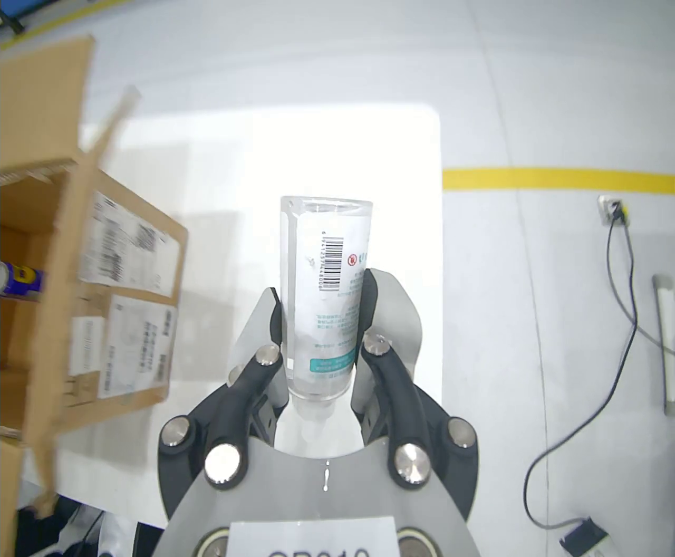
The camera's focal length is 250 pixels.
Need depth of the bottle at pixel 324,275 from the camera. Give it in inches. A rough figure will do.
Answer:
4 in
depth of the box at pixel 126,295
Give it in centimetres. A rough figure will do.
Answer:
25 cm
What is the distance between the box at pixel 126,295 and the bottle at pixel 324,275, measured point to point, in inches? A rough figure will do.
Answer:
10 in
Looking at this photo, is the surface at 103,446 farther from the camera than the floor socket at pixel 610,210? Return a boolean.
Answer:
false
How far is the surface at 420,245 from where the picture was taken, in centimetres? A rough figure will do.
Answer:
33 cm
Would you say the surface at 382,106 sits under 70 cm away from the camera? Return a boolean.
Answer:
true
